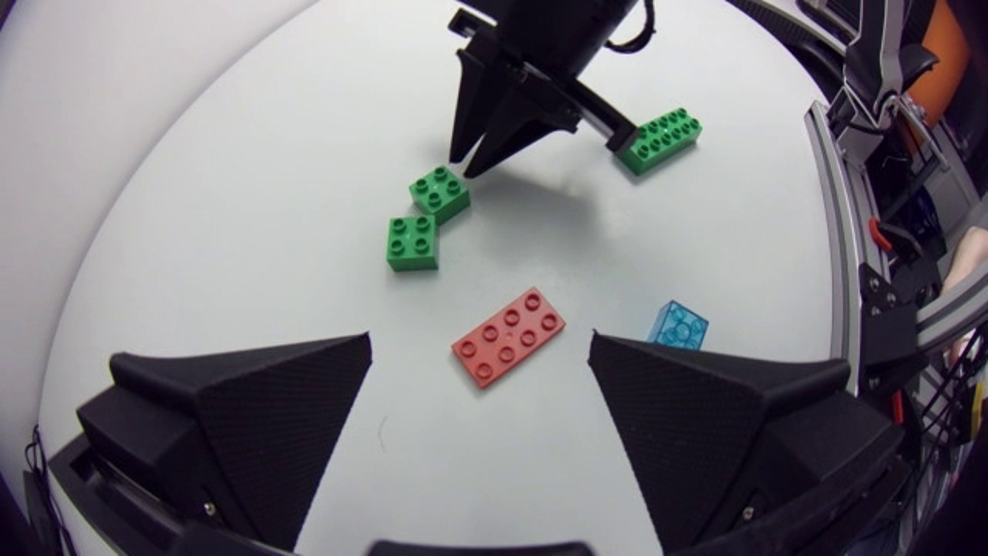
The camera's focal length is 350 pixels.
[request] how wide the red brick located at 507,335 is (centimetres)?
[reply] 3.2 cm.
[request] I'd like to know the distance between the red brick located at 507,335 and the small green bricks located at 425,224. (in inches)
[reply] 3.4 in.
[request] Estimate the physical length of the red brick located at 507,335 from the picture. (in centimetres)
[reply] 6.2 cm.
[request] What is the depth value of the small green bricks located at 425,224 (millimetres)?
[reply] 224 mm.
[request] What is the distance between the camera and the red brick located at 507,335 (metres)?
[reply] 0.200 m.
